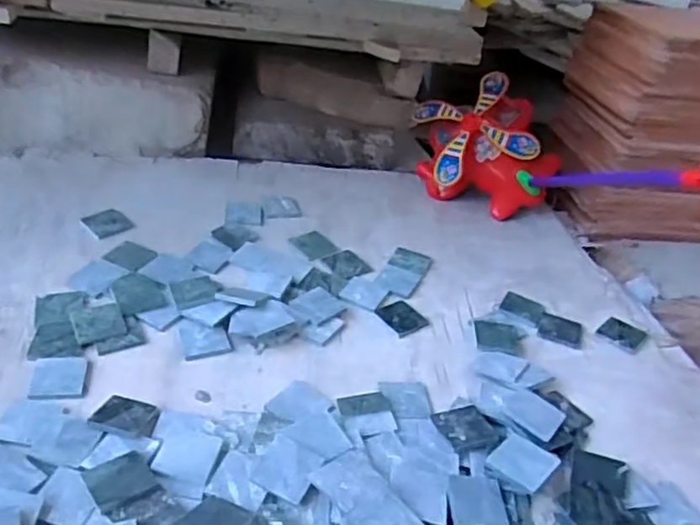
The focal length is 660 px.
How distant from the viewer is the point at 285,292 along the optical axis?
0.793 m

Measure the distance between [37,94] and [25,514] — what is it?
684 millimetres

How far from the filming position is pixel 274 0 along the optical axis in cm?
91.9

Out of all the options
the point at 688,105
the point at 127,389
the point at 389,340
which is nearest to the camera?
the point at 127,389

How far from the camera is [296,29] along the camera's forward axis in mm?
968

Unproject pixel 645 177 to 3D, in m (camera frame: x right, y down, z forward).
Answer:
(0.441, -0.127, 0.991)

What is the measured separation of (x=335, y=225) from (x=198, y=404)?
37.4 centimetres

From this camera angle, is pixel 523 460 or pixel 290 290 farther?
pixel 290 290

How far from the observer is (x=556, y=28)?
128.5cm

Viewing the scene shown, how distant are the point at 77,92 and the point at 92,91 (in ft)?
0.074

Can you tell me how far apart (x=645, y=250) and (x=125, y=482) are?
827 mm

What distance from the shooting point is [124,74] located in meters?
0.985

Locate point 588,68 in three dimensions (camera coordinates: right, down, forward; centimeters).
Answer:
(38.1, -31.0, 105.9)

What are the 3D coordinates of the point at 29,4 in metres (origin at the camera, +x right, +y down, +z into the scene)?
(-0.446, -0.358, 0.899)

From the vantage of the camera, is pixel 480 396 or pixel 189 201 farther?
pixel 189 201

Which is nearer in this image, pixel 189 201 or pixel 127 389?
pixel 127 389

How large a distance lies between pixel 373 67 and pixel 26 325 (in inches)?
26.96

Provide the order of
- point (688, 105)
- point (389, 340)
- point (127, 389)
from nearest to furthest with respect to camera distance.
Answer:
1. point (127, 389)
2. point (389, 340)
3. point (688, 105)

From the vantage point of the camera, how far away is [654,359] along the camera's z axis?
0.790 meters

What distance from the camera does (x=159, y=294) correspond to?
761mm

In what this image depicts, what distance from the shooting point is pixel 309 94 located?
1.148m

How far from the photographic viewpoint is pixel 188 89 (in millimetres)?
1001

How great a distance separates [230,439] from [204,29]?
66.6cm
